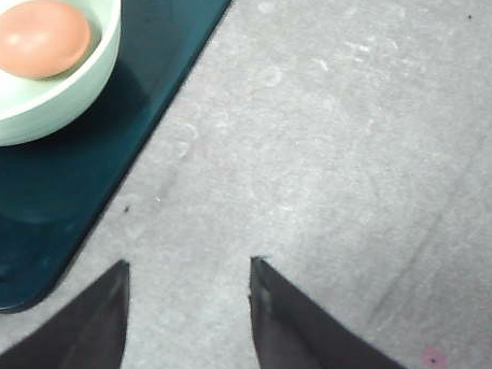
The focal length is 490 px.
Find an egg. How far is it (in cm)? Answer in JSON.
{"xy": [39, 38], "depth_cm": 25.8}
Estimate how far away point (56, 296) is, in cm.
23.7
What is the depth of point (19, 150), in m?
0.276
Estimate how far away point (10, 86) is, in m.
0.291
